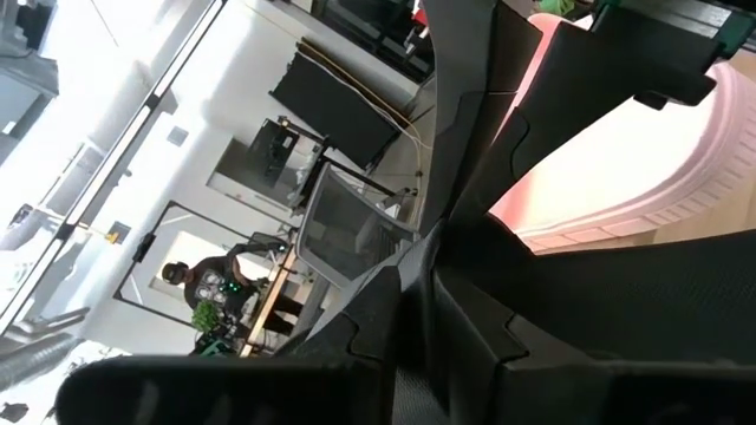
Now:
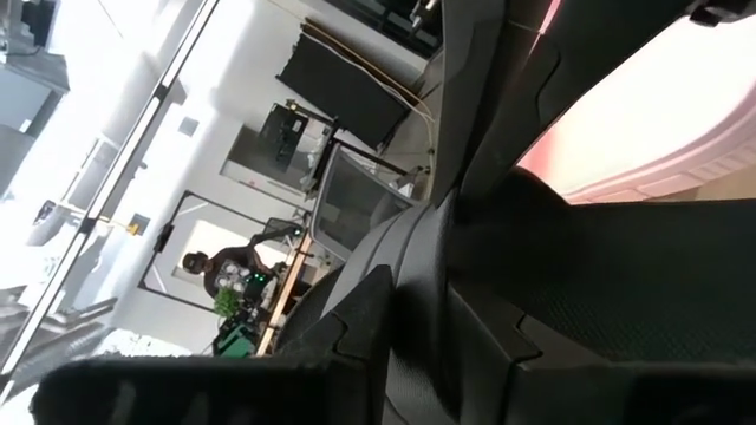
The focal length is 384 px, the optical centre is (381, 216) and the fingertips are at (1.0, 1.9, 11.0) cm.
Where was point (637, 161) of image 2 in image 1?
[602, 204]
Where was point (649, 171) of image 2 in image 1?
[612, 214]
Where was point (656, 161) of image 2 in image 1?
[618, 205]
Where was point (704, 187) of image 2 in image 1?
[660, 230]
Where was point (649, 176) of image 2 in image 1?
[612, 218]
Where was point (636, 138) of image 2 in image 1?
[602, 183]
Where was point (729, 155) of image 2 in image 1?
[678, 204]
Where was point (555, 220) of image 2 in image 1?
[524, 258]
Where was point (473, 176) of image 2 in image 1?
[459, 211]
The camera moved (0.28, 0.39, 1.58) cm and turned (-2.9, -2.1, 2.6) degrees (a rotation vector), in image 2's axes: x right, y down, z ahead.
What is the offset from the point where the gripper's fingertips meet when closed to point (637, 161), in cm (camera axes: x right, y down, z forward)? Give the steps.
Same point in image 1: (602, 204)
Lens distortion: small
Corrected for the turn = (602, 204) rotated by (2.9, 2.1, -2.6) degrees = (621, 173)
Shift in x = 621 - 637 = -16 px
Pixels from centre = 621 - 381 = 240 px
Depth = (focal length * move right - pixels from centre * move ahead) / shift = (384 * 0.28 - 240 * 1.58) / (-16) = (107.52 - 379.2) / (-16) = -271.68 / (-16) = 17.0 cm
Right of the camera: about 11.5 cm
Down from the camera: about -2.5 cm
From the fingertips = (right, down, depth) - fingertips = (11.5, -2.5, 17.0) - (1.0, 1.9, 11.0) = (10.5, -4.4, 6.0) cm
Between the fingers? no
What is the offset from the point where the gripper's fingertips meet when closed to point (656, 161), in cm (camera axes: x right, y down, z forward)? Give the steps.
Same point in image 1: (618, 205)
Lens distortion: small
Corrected for the turn = (618, 205) rotated by (2.9, 2.1, -2.6) degrees = (638, 174)
Shift in x = 638 - 656 = -18 px
Pixels from centre = 638 - 381 = 257 px
Depth = (focal length * move right - pixels from centre * move ahead) / shift = (384 * 0.28 - 257 * 1.58) / (-18) = (107.52 - 406.06) / (-18) = -298.54 / (-18) = 16.6 cm
Right of the camera = (x - centre x) * depth / focal length = (656 - 381) * 16.6 / 384 = 11.9 cm
Down from the camera = (y - centre y) * depth / focal length = (161 - 216) * 16.6 / 384 = -2.4 cm
From the fingertips = (right, down, depth) - fingertips = (11.9, -2.4, 16.6) - (1.0, 1.9, 11.0) = (10.9, -4.3, 5.6) cm
Between the fingers? no
